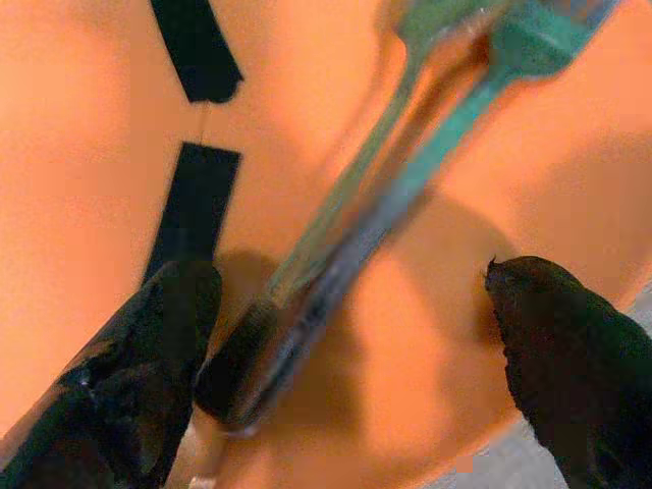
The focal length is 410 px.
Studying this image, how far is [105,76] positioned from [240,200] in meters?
0.06

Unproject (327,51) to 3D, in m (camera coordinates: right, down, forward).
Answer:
(0.000, -0.055, 0.117)

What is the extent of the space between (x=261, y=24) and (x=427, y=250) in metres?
0.08

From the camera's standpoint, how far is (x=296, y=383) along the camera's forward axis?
96 mm

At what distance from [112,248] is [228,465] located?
62 mm

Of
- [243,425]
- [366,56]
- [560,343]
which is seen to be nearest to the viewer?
[560,343]

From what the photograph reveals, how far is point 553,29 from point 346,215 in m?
0.07

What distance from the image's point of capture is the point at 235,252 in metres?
0.11

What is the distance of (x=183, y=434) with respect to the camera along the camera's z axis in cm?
7.4

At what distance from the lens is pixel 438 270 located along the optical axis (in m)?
0.10

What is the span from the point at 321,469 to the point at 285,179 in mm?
72

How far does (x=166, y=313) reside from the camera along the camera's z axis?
0.07 metres

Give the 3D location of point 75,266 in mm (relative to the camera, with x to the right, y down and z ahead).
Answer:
(-66, 6, 108)

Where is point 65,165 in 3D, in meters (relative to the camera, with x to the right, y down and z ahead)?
(-0.072, -0.021, 0.114)

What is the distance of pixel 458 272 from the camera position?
10.4 centimetres

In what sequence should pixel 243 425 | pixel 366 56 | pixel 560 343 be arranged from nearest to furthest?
pixel 560 343 < pixel 243 425 < pixel 366 56

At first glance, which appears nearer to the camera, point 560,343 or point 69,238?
point 560,343

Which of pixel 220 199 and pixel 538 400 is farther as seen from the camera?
pixel 220 199

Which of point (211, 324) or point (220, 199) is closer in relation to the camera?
point (211, 324)

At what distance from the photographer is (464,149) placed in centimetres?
10.6

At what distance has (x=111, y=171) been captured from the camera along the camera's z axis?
11.4cm

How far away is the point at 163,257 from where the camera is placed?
4.28 inches

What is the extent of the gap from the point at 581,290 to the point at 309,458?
6.8 centimetres
